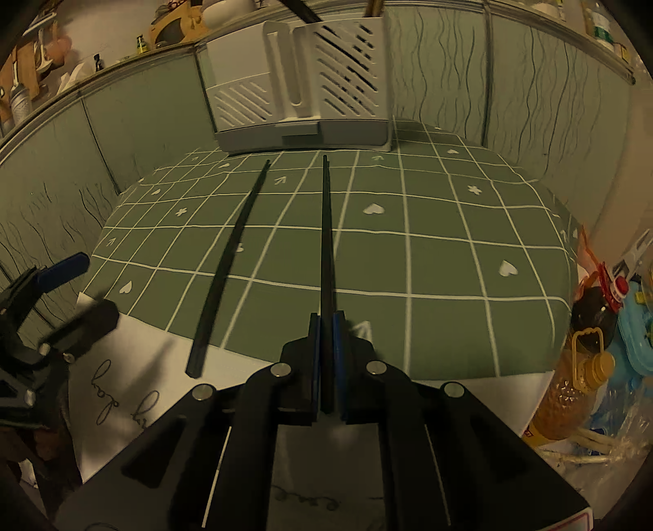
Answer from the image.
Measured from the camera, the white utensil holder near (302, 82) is 23.5 cm away.
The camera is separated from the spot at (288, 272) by 15.7 cm.
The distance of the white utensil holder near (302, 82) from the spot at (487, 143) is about 47.6 cm.
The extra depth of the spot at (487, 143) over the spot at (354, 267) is 30.4 cm.
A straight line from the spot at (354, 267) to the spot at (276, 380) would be 9.4 cm long.
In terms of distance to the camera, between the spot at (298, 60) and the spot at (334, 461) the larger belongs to the spot at (298, 60).
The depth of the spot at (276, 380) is 7.4 cm.
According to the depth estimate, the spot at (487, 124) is 42.6 cm from the camera.
